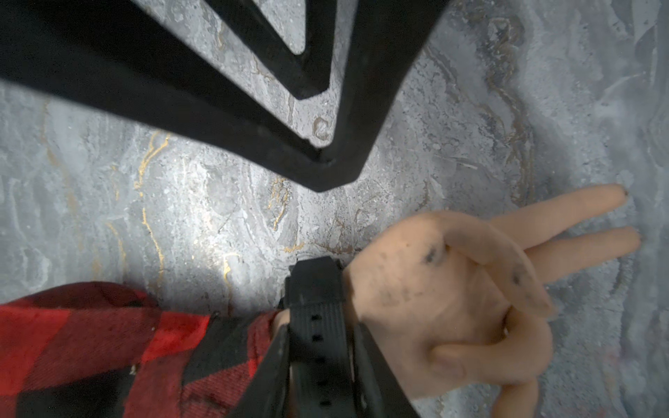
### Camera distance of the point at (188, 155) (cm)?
About 15 centimetres.

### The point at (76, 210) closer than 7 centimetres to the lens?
no

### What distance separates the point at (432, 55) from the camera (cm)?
About 16 centimetres.

